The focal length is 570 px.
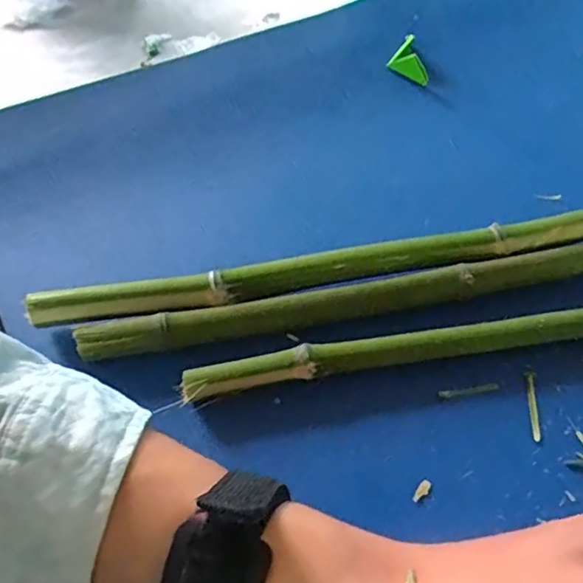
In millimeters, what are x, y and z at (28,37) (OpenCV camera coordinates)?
(-994, -960, 2167)

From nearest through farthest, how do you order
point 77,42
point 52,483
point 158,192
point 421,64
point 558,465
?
point 52,483 < point 558,465 < point 158,192 < point 421,64 < point 77,42

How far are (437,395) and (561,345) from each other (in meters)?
0.082

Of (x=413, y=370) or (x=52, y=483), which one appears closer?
(x=52, y=483)

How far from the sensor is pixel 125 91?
1.478 feet

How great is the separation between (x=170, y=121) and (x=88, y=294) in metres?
0.173

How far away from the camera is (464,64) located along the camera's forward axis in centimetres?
49.8

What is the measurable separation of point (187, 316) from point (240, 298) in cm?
3.3

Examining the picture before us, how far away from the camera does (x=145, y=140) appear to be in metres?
0.433

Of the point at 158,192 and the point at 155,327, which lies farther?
the point at 158,192

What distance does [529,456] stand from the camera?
297 mm

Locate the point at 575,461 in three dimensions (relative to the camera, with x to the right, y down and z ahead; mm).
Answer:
(146, 87, 295)

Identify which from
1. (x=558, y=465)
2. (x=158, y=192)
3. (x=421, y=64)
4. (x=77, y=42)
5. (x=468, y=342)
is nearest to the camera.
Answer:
(x=558, y=465)

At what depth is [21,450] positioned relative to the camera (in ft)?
0.707

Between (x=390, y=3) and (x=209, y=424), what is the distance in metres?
0.427

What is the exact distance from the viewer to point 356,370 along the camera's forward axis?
0.319 m

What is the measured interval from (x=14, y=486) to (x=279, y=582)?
0.340 feet

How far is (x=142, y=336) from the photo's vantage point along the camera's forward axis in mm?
322

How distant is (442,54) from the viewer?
501 millimetres

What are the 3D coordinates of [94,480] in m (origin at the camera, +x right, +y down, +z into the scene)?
(-0.074, 0.071, 0.215)

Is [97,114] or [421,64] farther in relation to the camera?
[421,64]

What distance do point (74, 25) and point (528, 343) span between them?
2.439m

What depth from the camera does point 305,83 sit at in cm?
48.4
